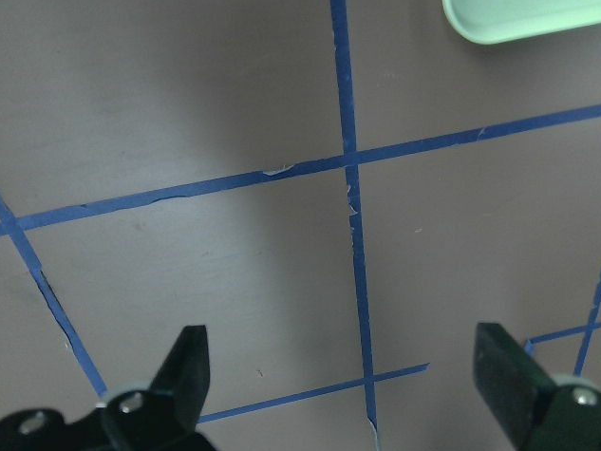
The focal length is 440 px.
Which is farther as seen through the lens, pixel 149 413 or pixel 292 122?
pixel 292 122

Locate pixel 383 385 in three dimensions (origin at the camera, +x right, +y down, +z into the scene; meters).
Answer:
(0.084, 0.163, 0.449)

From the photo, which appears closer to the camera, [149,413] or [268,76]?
[149,413]

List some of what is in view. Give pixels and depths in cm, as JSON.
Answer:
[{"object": "tray", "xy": [519, 17], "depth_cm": 28.6}]

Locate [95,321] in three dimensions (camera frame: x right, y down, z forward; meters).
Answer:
(-0.162, 0.076, 0.355)

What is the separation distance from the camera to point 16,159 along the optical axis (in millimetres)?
285

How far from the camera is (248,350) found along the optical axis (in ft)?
1.296

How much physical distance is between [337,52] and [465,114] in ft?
0.346

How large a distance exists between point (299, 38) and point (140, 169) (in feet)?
0.441

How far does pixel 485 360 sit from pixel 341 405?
13.80 inches

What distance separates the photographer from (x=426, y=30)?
28.4 cm

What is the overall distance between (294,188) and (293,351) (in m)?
0.163

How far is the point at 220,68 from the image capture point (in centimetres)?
27.7

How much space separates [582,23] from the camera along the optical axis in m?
0.284

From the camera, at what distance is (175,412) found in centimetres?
10.8

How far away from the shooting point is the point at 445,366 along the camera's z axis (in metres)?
0.450

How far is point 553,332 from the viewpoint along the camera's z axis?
1.478ft

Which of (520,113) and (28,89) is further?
(520,113)
